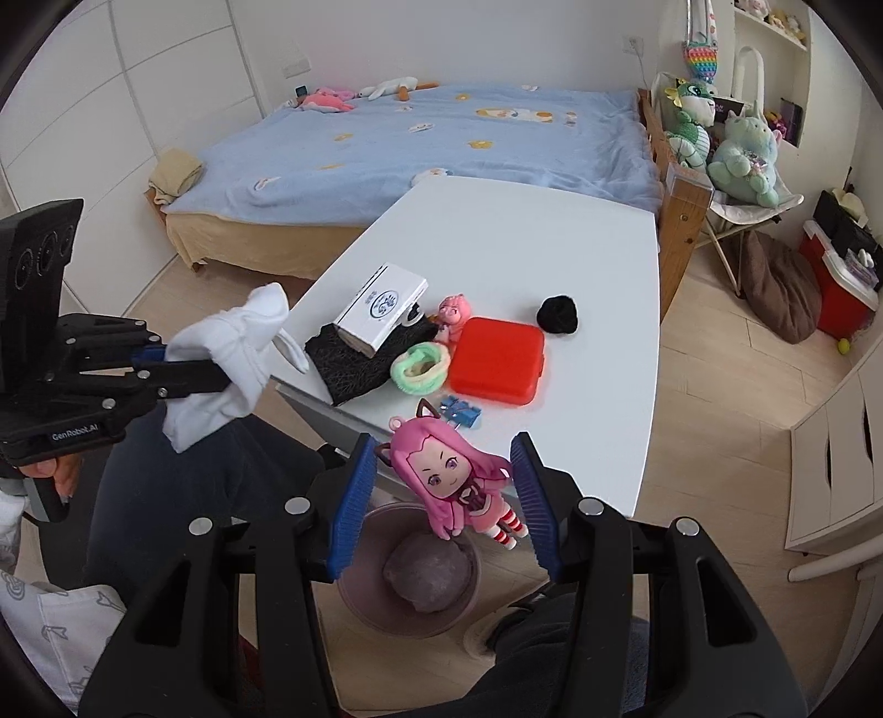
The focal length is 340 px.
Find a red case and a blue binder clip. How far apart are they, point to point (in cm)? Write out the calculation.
Red case: at (496, 362), depth ≈ 23.2 cm
Blue binder clip: at (461, 412), depth ≈ 22.8 cm
Gap in the image plane ≈ 4.2 cm
Depth gap = 23.2 - 22.8 = 0.4 cm
Total distance = √(gap in the image plane² + depth gap²) = √(4.2² + 0.4²) = 4.2 cm
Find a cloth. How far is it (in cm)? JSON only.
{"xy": [232, 353], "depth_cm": 13.3}
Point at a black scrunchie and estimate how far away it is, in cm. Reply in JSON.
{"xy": [558, 313], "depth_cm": 25.8}
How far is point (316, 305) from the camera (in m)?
0.33
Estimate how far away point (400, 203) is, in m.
0.43
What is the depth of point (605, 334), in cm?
25.9
